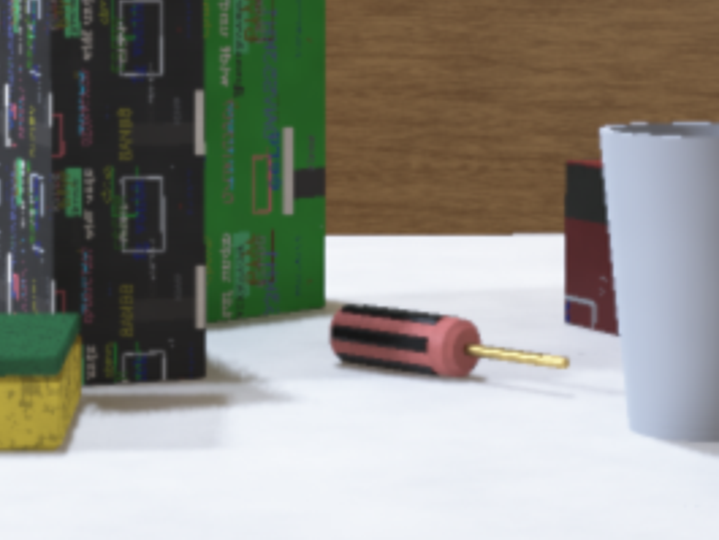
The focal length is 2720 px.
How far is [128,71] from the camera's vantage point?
0.964 m

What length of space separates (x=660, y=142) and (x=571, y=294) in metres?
0.282

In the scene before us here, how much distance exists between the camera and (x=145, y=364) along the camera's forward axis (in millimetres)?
978

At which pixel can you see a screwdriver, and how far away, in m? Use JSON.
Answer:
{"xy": [419, 343], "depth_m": 0.983}

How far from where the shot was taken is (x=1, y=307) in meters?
1.035

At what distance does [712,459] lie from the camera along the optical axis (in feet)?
2.734

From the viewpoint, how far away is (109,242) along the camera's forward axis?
0.968 m

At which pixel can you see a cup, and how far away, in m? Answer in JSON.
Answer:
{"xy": [706, 272], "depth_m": 0.850}

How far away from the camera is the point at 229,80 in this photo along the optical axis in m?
1.126

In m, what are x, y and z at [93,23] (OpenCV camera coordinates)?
(-0.093, -0.087, 0.957)

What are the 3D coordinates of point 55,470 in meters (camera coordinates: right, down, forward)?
(-0.091, 0.060, 0.818)

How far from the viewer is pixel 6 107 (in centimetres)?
101.3

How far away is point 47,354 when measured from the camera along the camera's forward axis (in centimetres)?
85.0
